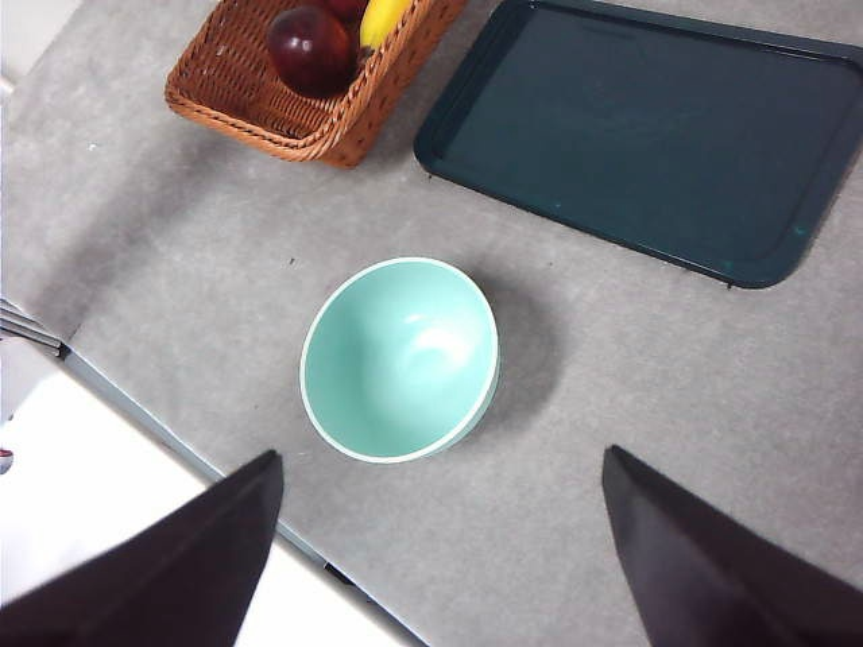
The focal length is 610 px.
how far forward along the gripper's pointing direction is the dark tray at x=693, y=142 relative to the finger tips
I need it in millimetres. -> 286mm along the approach axis.
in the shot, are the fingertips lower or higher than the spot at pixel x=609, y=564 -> In the shot, the fingertips appear higher than the spot at pixel x=609, y=564.
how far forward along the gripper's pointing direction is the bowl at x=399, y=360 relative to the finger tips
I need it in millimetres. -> 257mm along the approach axis.
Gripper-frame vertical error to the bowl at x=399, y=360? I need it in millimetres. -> Move 95mm down.
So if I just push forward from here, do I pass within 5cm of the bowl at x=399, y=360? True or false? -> False.
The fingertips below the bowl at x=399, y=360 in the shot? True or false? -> True.
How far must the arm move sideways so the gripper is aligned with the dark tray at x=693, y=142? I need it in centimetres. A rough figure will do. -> Just about 15cm to the right.
